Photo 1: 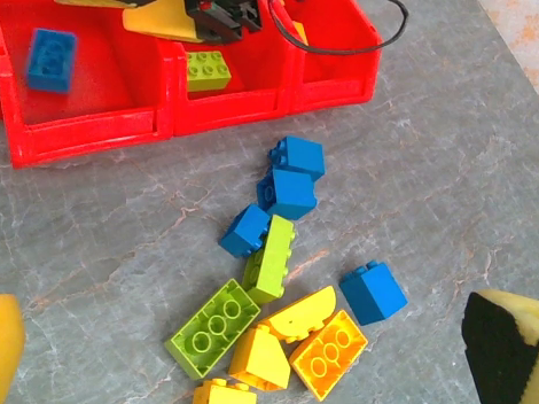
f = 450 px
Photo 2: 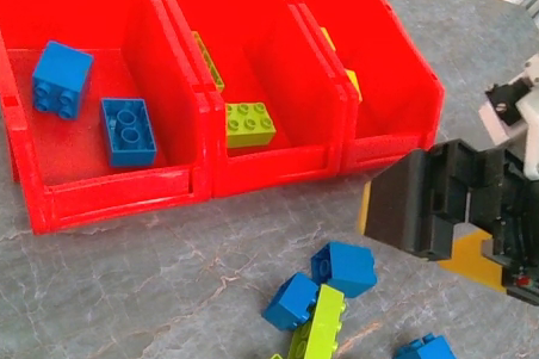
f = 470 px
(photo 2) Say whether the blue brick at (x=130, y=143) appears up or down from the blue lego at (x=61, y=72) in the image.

down

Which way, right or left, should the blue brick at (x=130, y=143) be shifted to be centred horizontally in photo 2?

right

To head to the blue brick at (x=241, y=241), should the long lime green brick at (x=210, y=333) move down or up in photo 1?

up

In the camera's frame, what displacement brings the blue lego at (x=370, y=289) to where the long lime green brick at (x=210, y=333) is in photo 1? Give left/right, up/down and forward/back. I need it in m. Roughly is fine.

left by 0.13 / down by 0.01 / back by 0.06

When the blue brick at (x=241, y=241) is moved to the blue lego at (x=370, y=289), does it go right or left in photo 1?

right

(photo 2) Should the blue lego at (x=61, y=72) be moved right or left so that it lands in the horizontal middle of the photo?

right

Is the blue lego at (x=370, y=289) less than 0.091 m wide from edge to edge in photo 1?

yes

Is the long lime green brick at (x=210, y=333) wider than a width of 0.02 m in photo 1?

yes

